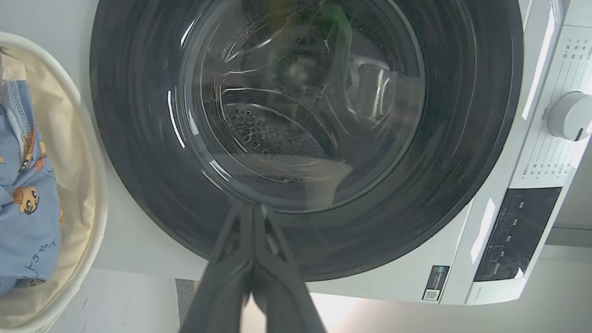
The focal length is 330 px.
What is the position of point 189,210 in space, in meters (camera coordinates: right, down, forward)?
(-0.148, 0.062, 0.449)

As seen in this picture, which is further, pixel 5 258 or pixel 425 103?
pixel 425 103

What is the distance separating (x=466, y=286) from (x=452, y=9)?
39.7cm

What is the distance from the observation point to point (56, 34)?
38.5 cm

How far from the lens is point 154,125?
410mm

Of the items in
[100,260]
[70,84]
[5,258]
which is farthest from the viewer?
[100,260]

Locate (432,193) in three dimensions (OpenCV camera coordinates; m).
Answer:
(0.168, 0.034, 0.429)

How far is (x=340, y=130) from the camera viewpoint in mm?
456

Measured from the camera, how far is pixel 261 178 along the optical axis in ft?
1.585

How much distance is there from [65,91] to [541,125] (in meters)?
0.584

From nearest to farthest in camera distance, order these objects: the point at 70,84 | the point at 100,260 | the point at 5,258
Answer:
the point at 5,258 → the point at 70,84 → the point at 100,260

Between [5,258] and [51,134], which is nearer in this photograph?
[5,258]

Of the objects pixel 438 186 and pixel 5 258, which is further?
pixel 438 186

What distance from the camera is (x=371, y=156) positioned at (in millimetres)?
453

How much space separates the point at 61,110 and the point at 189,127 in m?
0.162

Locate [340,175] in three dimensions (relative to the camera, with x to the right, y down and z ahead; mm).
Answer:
(60, 13, 468)

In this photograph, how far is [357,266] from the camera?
17.58 inches

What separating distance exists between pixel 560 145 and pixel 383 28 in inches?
10.56

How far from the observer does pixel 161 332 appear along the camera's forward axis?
1219 millimetres

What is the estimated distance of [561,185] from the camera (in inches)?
18.22

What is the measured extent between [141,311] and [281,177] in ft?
2.925

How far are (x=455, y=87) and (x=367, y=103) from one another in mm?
100

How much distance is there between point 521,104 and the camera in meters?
0.411
